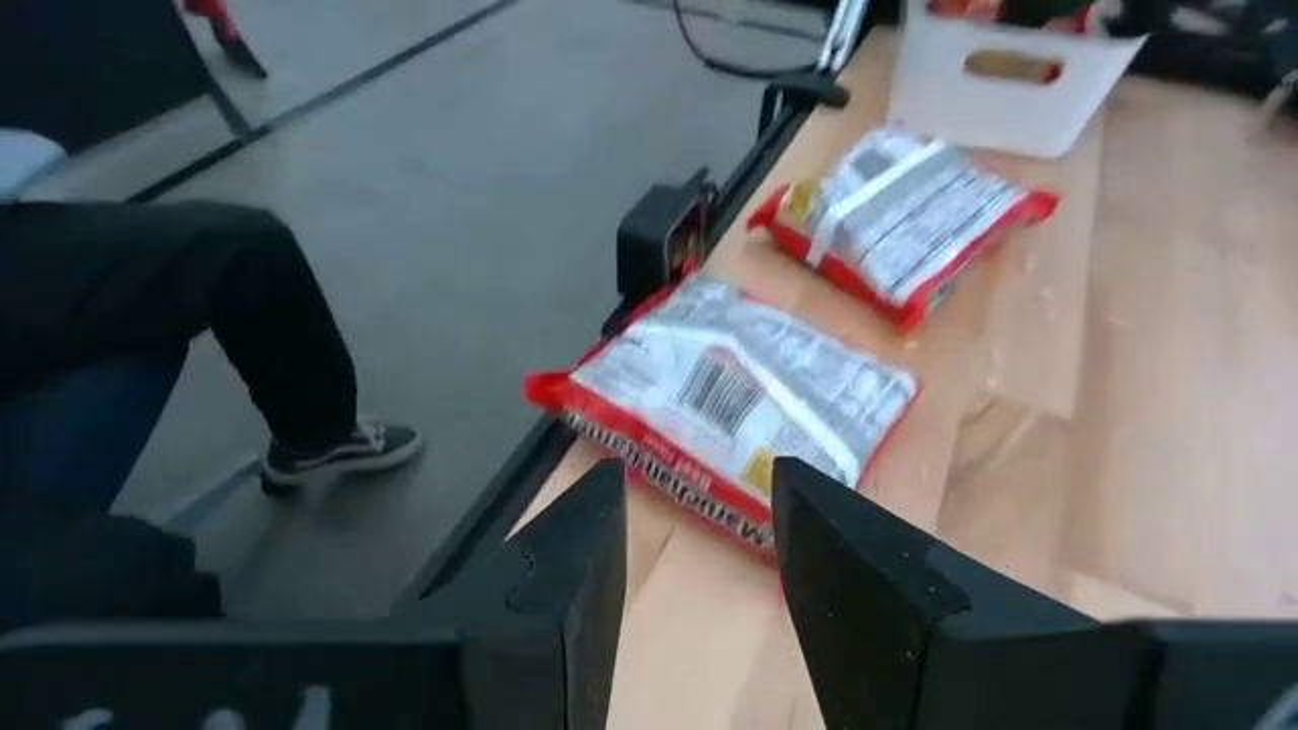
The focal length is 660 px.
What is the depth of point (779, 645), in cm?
23.2
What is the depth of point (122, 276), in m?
0.580
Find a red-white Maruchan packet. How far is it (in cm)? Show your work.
Pixel: (723, 388)
Opposite edges: (624, 330), (859, 479)
Size in the image = sqrt((859 - 624)**2 + (479 - 330)**2) = 278 px
Physical size ~ 11.1 cm
Depth = focal length * physical size / size in the image = 660 * 11.1 / 278 = 26.4 cm
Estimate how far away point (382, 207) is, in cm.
174.7
